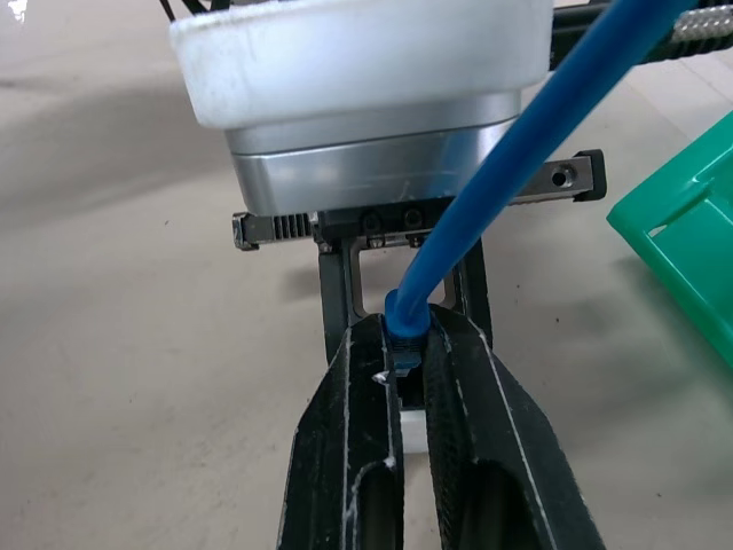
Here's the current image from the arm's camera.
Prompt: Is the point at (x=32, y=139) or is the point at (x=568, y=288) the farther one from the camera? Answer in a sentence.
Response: The more distant is the point at (x=32, y=139).

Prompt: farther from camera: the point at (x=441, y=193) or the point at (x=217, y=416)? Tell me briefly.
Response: Looks like the point at (x=217, y=416).

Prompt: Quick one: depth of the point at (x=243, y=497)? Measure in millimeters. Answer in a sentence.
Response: It's roughly 133 mm from the lens.

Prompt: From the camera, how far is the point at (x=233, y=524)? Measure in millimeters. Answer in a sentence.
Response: The camera is 129 mm from the point at (x=233, y=524).

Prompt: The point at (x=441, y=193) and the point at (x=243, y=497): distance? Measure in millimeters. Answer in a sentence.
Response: That's roughly 110 mm.

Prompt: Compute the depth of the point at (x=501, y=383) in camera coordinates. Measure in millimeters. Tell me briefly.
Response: About 67 mm.

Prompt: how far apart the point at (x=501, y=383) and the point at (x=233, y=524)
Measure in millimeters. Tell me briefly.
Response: Estimated: 101 mm.

